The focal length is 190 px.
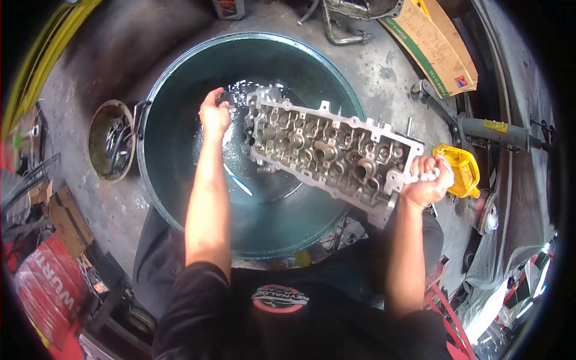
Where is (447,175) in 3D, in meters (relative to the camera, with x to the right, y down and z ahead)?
(0.276, -0.017, 0.209)

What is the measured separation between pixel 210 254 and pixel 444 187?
414 millimetres

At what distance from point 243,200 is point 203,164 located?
1.108 feet

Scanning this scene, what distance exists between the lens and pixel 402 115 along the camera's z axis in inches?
25.94

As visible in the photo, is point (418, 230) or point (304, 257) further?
point (304, 257)

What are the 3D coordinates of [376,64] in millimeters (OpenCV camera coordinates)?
(417, -524, 584)

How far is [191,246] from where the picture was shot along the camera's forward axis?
0.29 m

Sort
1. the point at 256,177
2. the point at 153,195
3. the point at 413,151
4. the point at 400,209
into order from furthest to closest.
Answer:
the point at 256,177
the point at 153,195
the point at 400,209
the point at 413,151

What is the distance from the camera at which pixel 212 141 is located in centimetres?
35.5

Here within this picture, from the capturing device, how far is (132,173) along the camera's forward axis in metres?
0.64

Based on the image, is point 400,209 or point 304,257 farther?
point 304,257

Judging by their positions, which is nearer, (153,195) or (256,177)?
(153,195)

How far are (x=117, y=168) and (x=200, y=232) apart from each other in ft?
1.90

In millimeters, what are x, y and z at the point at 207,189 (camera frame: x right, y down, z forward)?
(-135, 6, 330)

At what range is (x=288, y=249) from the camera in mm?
478

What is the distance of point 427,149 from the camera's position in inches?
28.27

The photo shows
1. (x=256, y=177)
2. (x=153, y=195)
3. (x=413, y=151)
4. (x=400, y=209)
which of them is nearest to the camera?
(x=413, y=151)

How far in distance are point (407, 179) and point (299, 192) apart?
427 mm

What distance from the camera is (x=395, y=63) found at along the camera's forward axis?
58.1 cm

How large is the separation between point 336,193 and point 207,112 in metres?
0.33

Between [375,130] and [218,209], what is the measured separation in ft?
1.06

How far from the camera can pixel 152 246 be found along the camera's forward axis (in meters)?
0.32

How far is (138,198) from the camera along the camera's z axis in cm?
66.5
